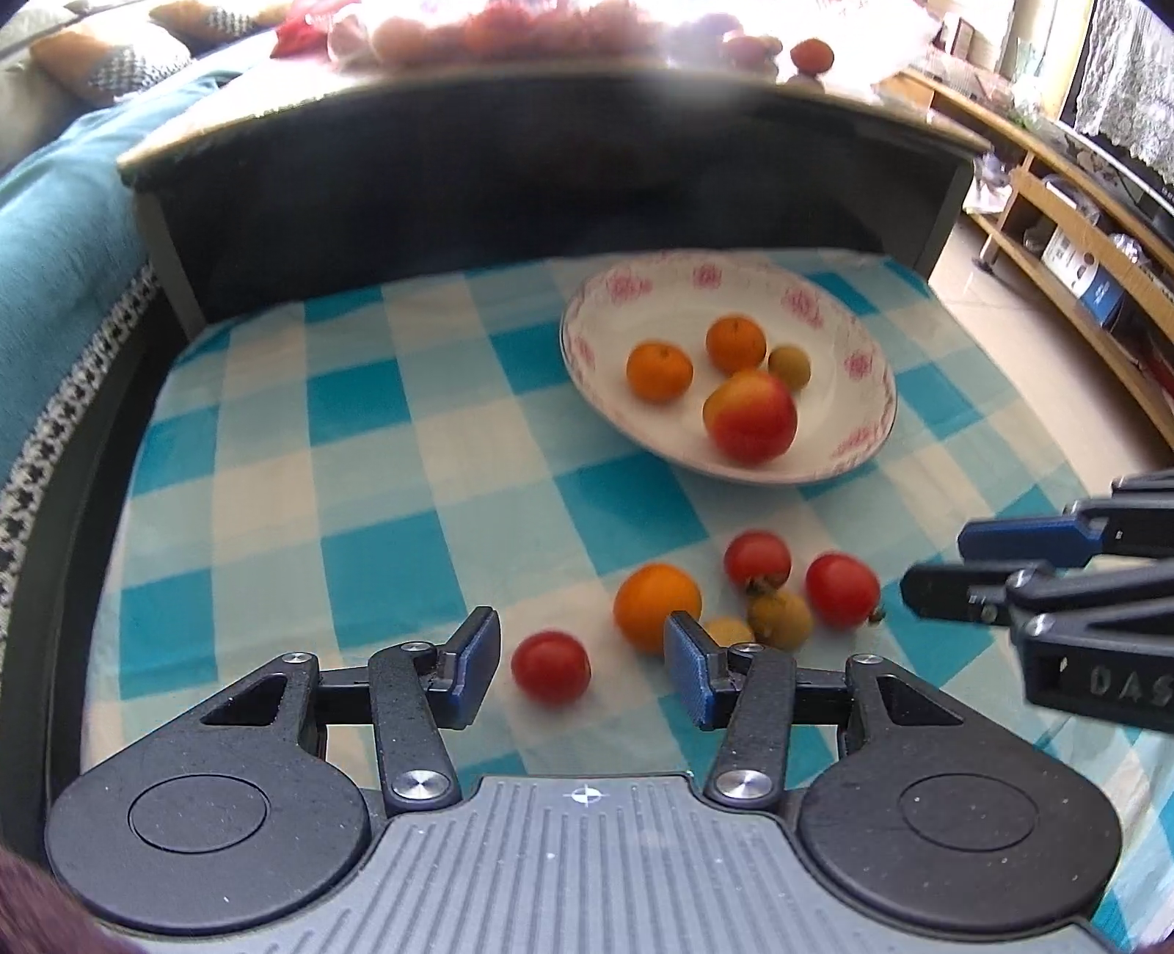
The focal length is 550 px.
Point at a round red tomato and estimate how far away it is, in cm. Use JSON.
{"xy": [552, 667], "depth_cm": 18.2}
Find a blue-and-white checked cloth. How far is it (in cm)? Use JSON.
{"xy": [356, 468], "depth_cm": 24.9}
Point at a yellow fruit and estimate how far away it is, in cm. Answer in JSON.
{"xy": [780, 621], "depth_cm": 19.7}
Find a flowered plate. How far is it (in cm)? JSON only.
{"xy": [670, 296], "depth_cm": 32.0}
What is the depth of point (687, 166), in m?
0.31
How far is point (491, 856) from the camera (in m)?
0.05
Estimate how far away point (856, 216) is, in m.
0.37
